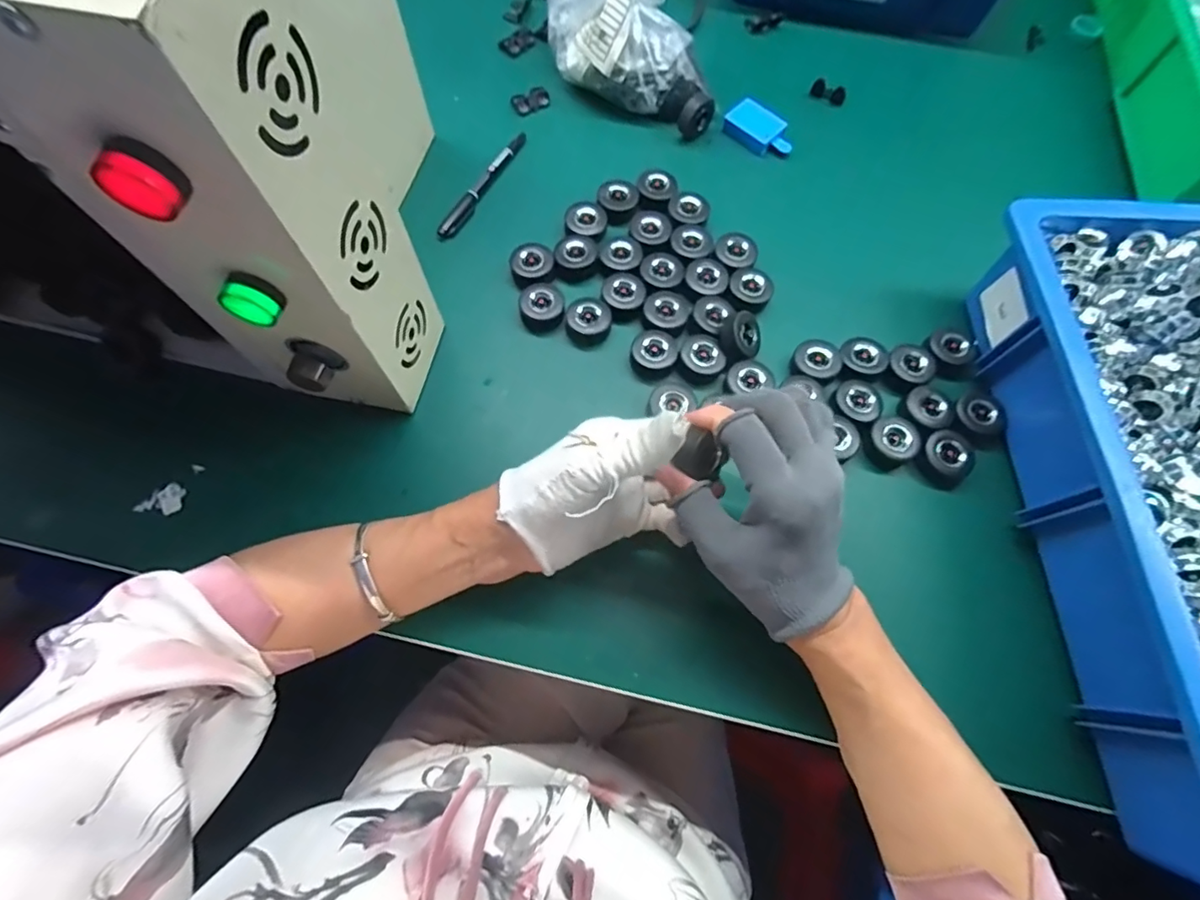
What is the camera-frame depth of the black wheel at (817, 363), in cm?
44.0
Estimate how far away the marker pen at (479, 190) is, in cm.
50.1
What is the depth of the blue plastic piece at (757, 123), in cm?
53.5
